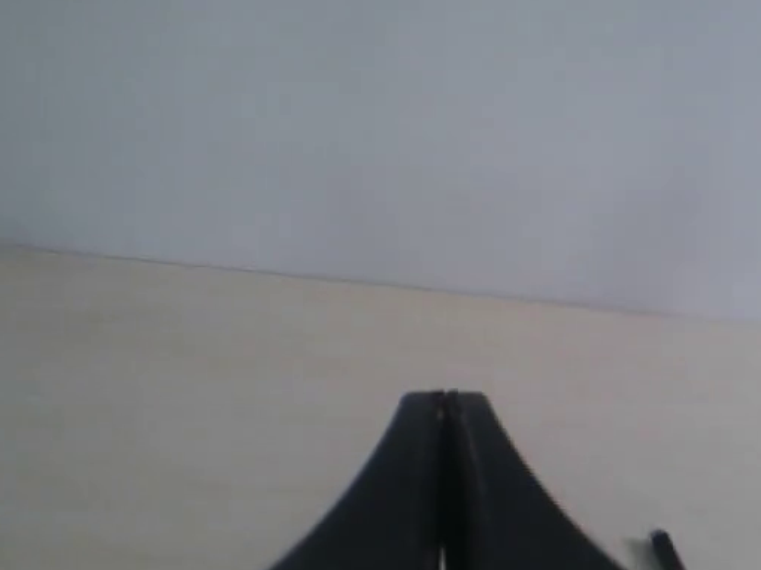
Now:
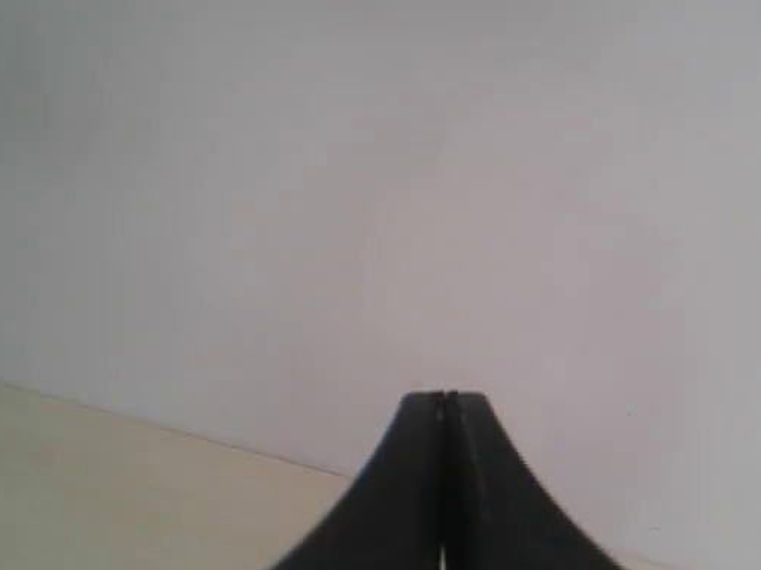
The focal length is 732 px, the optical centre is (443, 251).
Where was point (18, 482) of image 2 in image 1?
[126, 346]
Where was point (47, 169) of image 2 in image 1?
[61, 47]
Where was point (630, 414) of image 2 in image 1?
[686, 198]
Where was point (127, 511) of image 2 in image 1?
[227, 356]
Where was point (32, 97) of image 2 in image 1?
out of view
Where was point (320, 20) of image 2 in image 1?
out of view
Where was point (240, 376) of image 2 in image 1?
[300, 218]
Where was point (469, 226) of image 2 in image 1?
[499, 36]
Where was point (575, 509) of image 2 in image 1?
[636, 291]
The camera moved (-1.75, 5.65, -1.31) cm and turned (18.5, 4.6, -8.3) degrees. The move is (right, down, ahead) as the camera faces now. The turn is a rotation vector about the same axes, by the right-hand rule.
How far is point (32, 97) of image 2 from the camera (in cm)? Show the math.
Match in image 1: out of view, so can't triangulate
Depth ≈ 64.6 cm
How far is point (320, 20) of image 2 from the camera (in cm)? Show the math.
Match in image 1: out of view, so can't triangulate
Depth ≈ 63.5 cm
